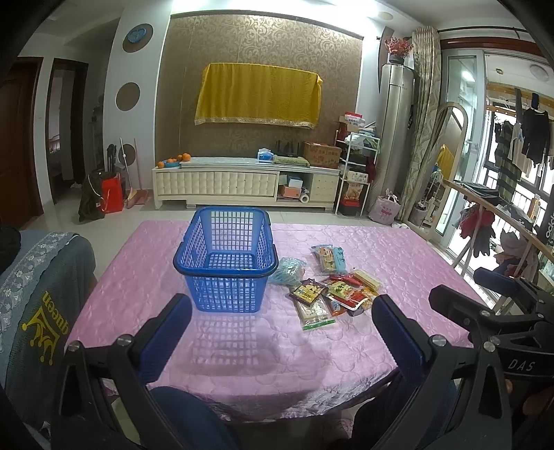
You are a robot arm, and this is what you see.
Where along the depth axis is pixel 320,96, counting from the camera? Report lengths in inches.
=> Its depth is about 66.5 in.
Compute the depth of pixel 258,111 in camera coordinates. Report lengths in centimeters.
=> 170.3 cm from the camera.
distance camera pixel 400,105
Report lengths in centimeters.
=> It's about 153.9 cm away.
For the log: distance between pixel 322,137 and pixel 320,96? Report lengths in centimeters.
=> Around 43.9 cm, point to point.
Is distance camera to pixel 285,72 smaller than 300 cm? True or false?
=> true
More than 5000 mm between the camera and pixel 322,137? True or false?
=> false
